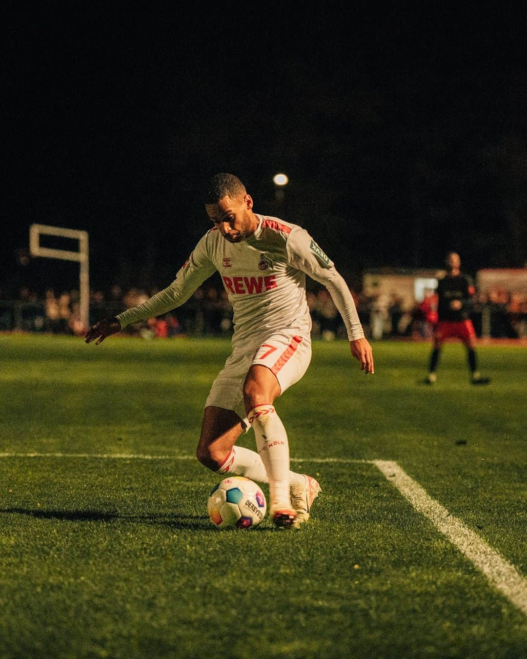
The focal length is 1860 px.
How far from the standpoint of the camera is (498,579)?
320 inches

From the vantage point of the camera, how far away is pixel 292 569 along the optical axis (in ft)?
27.3

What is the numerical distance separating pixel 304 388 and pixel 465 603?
23.1m

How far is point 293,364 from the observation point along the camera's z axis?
10.8 m

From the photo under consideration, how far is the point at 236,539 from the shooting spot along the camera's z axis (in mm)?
9586

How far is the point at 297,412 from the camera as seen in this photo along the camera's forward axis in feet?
77.2

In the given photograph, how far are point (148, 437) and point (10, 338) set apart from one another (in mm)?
49254

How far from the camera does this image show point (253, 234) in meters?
10.8

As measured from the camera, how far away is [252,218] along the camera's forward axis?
10672 millimetres

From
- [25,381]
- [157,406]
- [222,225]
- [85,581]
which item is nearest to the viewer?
[85,581]

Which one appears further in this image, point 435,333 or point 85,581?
point 435,333

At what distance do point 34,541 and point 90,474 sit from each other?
4.53 m

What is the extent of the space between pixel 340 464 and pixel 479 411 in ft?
29.1

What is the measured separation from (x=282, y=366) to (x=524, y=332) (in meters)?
61.3

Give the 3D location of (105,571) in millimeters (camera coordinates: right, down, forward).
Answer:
(-702, 1072, 8227)

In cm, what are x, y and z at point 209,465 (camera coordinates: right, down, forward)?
(-32, 81, 1109)

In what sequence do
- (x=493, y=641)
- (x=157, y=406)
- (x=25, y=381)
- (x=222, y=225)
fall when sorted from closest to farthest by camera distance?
(x=493, y=641) → (x=222, y=225) → (x=157, y=406) → (x=25, y=381)

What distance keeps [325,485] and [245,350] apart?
227 centimetres

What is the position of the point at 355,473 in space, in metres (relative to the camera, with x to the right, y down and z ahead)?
(0.71, 1.11, 14.31)

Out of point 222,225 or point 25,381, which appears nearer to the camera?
point 222,225

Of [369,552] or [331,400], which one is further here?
[331,400]

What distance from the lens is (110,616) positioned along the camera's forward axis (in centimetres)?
695

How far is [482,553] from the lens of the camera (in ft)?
29.9
